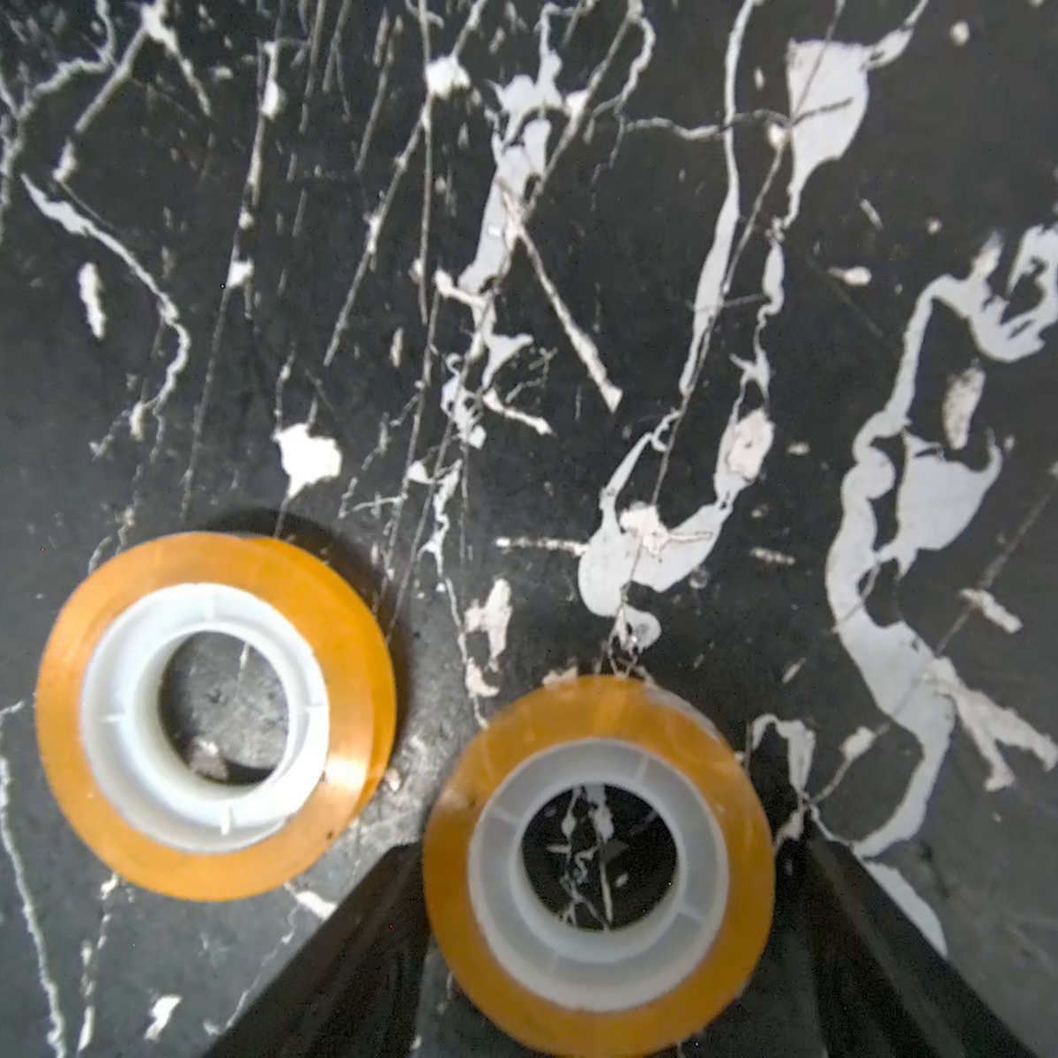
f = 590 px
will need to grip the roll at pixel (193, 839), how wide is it Around 5.6 centimetres
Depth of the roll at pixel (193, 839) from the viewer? Around 9.5 centimetres
